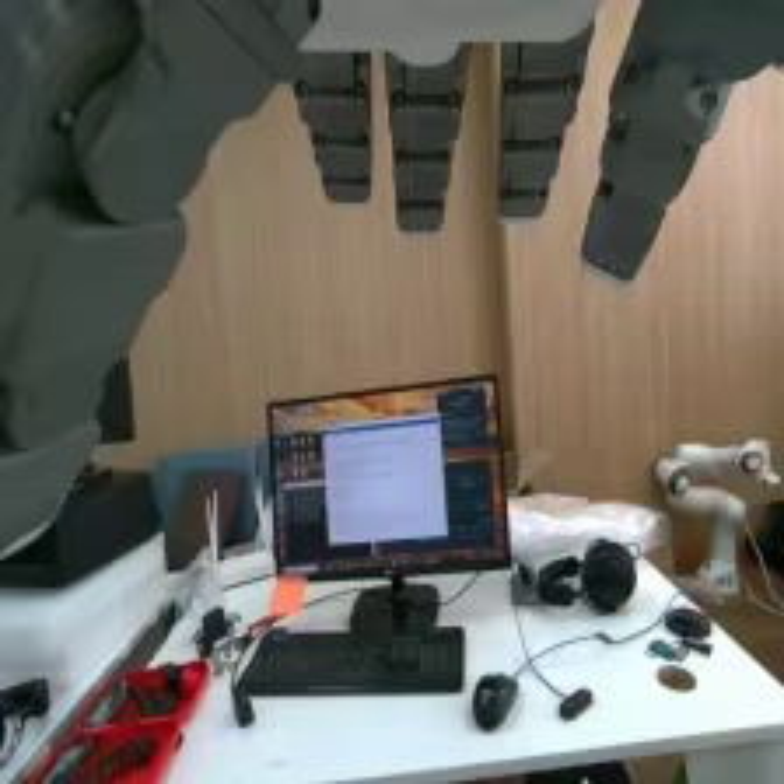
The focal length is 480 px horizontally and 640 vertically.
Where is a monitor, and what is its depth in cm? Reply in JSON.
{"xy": [379, 484], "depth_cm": 107.3}
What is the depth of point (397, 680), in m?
0.867
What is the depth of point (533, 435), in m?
2.462
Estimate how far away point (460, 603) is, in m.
1.092
